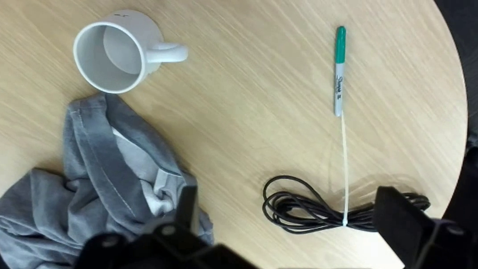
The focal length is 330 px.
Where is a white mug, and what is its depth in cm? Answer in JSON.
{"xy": [123, 53], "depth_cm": 49.0}
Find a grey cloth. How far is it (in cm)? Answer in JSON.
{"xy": [101, 178], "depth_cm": 55.0}
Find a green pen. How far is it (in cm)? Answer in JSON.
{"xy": [340, 71], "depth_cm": 49.4}
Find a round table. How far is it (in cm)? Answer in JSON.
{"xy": [239, 112], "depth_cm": 53.7}
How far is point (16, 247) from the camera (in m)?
0.66
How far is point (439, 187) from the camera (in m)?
0.59
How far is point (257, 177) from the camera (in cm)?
59.5
